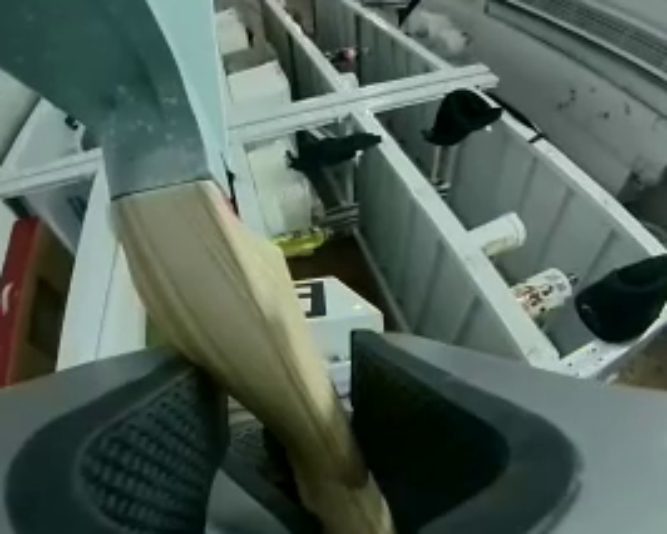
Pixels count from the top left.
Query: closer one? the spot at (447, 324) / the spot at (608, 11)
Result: The spot at (447, 324), it seems.
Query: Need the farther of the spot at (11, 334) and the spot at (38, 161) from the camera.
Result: The spot at (38, 161).
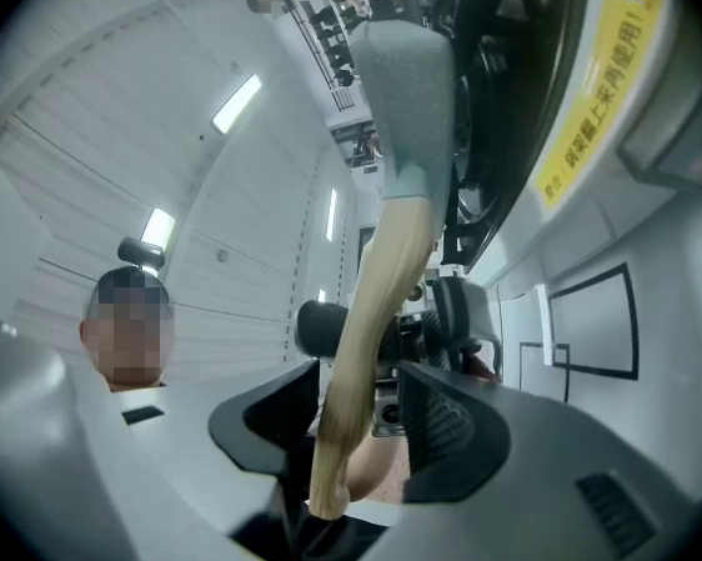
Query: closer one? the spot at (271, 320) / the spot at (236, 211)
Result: The spot at (236, 211), it seems.
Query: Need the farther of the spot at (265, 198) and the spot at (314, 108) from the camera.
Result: The spot at (314, 108).
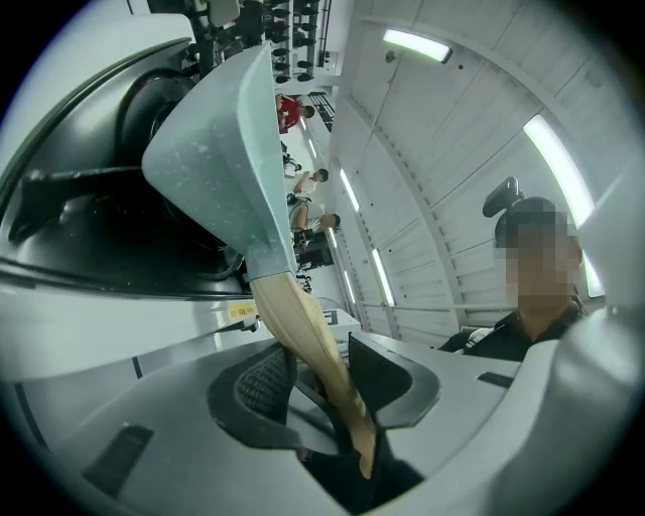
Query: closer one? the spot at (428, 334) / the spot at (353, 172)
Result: The spot at (428, 334), it seems.
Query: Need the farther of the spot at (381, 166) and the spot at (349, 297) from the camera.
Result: The spot at (349, 297).
